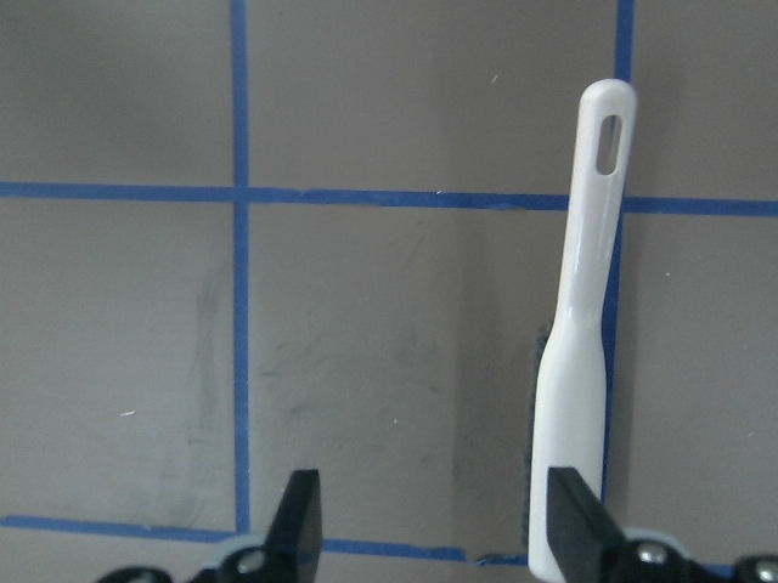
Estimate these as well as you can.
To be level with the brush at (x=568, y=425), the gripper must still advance 146 mm.
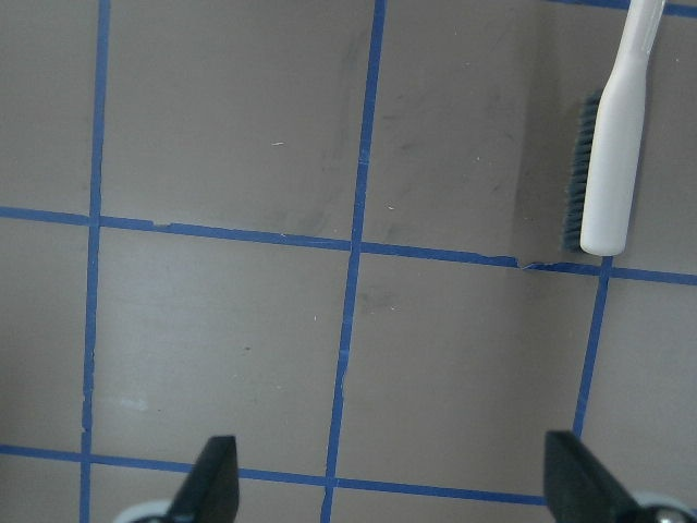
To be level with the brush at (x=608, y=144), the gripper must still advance 264 mm.
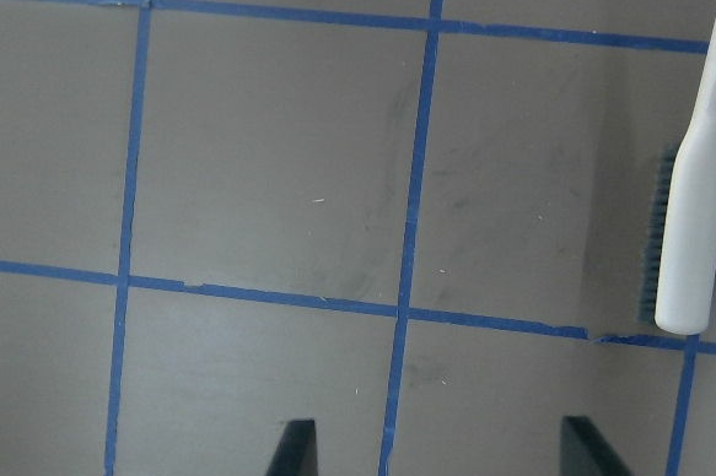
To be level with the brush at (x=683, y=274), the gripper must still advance 249 mm.
